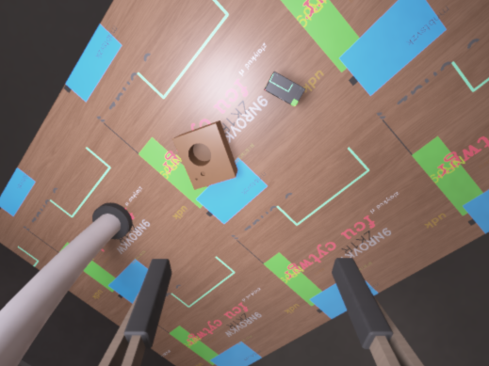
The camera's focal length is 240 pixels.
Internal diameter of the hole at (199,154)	0.044m
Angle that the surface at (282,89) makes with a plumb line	90°
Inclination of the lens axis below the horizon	69°
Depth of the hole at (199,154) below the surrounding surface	0.035m
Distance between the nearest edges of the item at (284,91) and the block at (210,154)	0.098m
